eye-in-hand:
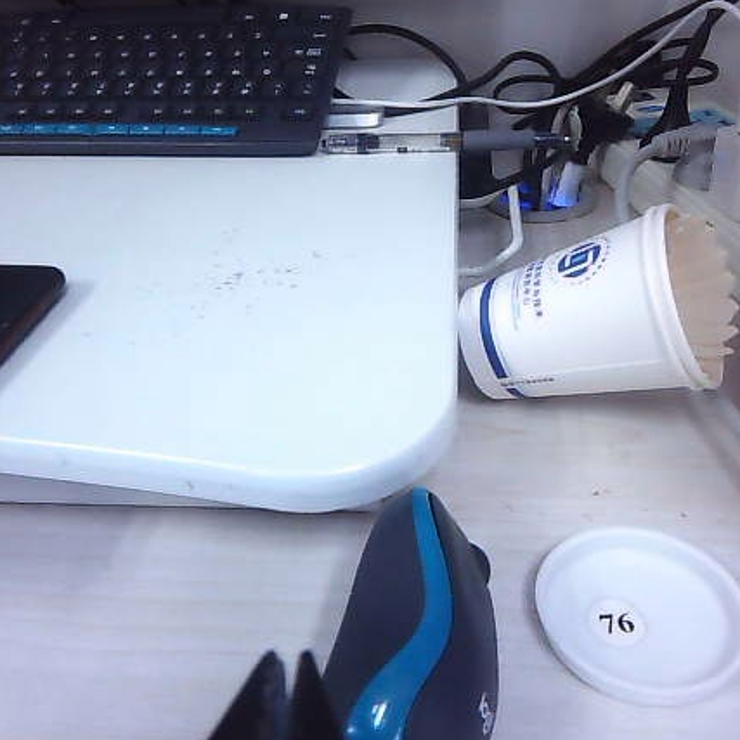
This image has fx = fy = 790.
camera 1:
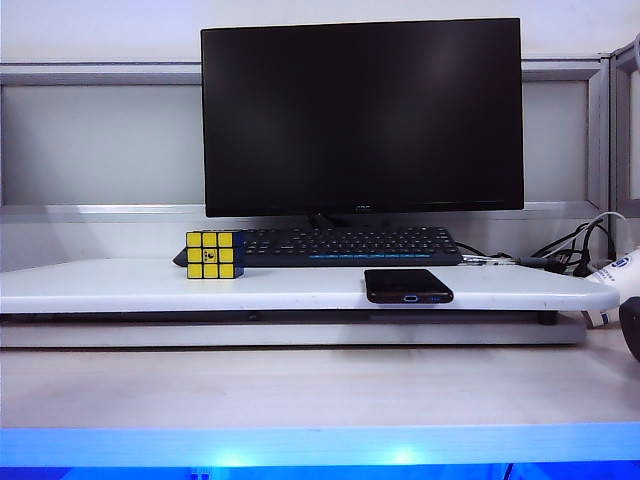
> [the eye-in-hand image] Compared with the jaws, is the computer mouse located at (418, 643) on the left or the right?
right
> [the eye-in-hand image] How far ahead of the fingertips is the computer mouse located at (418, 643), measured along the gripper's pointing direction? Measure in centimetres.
roughly 7.5 cm
